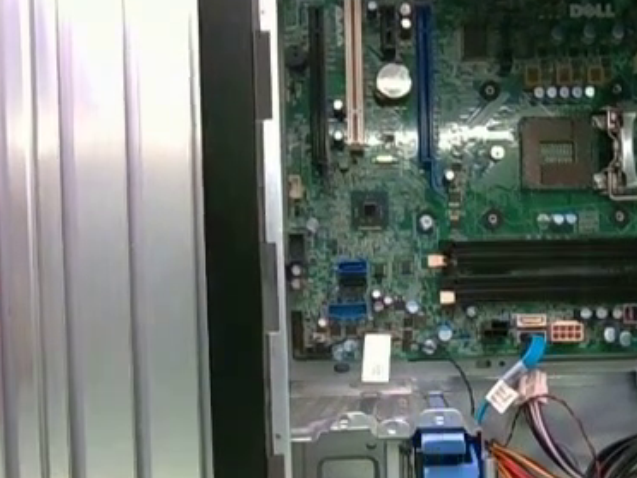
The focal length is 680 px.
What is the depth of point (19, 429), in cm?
40.8
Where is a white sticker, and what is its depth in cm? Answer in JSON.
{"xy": [375, 341], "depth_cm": 34.0}
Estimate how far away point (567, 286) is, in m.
0.392
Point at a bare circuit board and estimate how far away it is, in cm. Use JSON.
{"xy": [452, 225], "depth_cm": 39.3}
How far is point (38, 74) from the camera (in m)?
0.403
